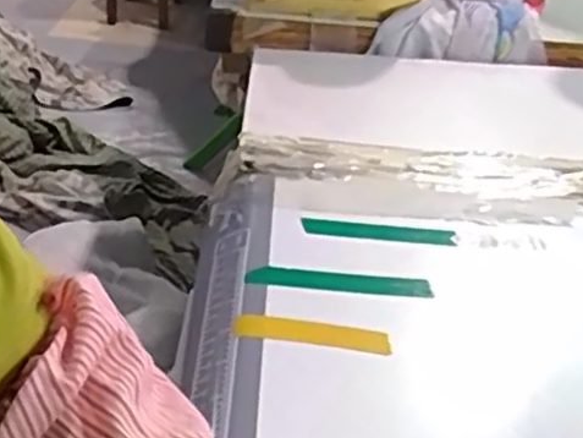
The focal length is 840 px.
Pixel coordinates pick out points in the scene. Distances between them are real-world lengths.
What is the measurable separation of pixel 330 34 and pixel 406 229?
360 millimetres

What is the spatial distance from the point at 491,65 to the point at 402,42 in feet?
0.303

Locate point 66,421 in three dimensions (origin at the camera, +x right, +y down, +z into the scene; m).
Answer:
(-0.075, 0.067, 0.275)

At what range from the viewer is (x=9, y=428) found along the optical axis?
0.814 ft

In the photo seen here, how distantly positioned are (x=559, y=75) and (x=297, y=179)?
14.36 inches

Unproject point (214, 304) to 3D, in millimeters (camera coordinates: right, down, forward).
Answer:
(-47, 51, 504)

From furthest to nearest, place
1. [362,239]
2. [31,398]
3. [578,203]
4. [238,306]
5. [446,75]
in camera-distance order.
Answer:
[446,75], [578,203], [362,239], [238,306], [31,398]

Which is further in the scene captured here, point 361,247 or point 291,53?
point 291,53

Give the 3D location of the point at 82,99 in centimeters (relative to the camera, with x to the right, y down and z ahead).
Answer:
(-64.7, -36.9, 252.2)

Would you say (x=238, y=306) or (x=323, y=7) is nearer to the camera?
(x=238, y=306)

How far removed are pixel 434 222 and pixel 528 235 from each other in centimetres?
6.1

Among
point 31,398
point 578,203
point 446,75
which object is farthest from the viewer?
point 446,75

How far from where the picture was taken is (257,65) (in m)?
0.808

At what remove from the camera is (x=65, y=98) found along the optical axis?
2504mm

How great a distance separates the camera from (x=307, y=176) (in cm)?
61.3

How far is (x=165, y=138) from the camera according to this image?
2383 millimetres

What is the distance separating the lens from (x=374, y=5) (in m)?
0.872

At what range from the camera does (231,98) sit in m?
1.342

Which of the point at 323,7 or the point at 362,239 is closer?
the point at 362,239

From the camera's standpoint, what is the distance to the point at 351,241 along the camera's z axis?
55.8cm

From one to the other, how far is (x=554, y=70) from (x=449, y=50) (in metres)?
0.102

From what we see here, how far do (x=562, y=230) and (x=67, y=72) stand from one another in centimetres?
222.3

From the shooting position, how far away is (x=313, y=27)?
86.1cm
